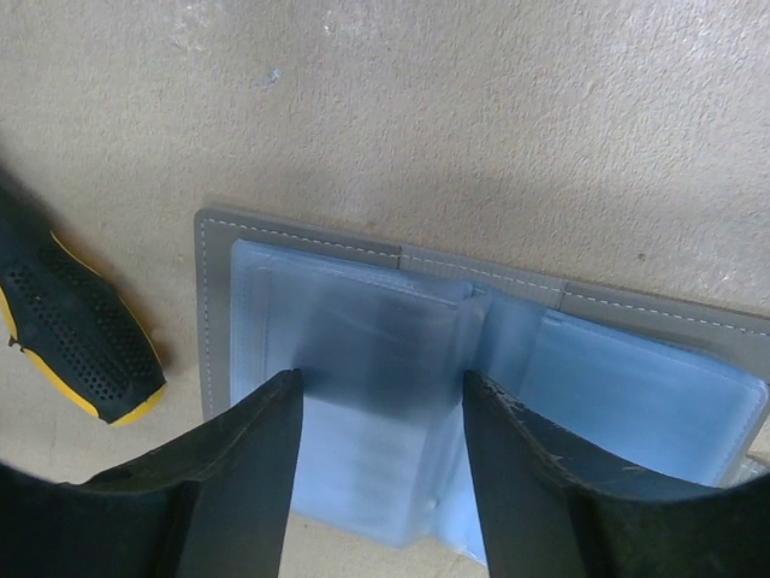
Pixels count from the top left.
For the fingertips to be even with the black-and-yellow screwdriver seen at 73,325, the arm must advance 1.2 cm.
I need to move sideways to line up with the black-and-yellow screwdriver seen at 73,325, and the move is 8.7 cm left.
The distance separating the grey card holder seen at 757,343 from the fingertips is 9.8 cm.
